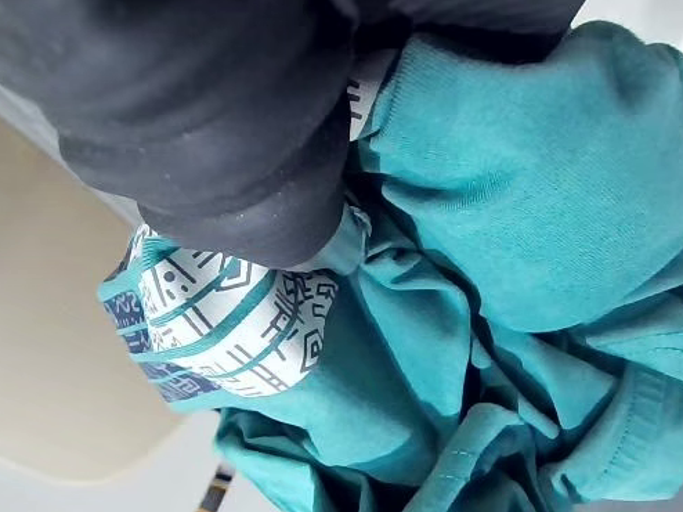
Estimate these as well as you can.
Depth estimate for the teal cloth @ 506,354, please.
Somewhere near 11.5 cm.
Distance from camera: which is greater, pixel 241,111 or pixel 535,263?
Pixel 535,263, by depth.
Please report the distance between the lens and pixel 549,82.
It's 7.5 cm away.
